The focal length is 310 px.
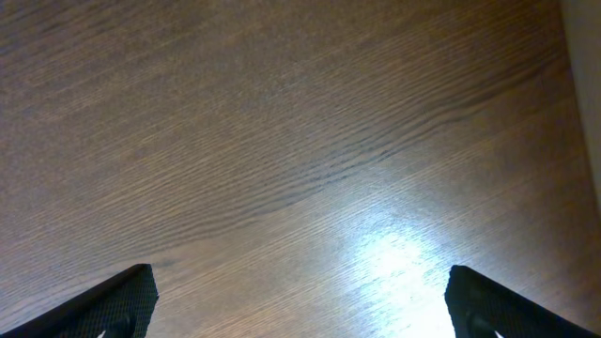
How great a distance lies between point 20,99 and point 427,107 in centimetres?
29.7

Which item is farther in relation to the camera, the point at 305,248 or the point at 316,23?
the point at 305,248

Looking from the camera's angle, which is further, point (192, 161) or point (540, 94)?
point (540, 94)

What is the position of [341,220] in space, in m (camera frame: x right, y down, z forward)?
(0.037, 0.044, 0.259)

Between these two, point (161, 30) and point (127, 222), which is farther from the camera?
point (127, 222)

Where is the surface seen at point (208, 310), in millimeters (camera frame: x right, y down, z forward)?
(-77, 123, 261)

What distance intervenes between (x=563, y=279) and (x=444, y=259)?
0.141 m

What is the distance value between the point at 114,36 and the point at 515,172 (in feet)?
1.117

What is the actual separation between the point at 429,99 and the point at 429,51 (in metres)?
0.037

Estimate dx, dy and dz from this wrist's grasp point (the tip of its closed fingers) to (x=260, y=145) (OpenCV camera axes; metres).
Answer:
(-0.028, -0.052, 0.141)

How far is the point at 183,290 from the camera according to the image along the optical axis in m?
0.254

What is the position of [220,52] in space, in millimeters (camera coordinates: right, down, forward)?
(-55, -82, 216)

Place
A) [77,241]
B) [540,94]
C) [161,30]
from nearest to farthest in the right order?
[161,30] < [77,241] < [540,94]

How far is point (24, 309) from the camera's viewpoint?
9.43 inches

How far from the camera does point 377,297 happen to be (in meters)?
0.281

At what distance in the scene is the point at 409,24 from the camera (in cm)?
23.0

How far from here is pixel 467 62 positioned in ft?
0.797

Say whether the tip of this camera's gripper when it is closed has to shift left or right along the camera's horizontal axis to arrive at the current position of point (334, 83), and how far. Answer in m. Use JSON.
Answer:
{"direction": "right", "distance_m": 0.028}

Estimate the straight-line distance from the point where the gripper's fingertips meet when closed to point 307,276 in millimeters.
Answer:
182

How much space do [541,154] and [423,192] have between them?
11.6cm

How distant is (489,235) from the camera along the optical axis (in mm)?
284

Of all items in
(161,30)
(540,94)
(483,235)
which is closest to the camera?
(161,30)

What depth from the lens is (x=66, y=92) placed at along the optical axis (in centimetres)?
20.8

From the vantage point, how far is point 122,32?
0.671 ft

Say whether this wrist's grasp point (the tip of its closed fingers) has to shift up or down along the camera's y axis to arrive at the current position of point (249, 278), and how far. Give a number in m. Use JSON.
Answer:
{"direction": "down", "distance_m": 0.059}

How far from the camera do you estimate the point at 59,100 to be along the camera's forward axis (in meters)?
0.209

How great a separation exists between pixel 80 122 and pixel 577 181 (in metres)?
0.425
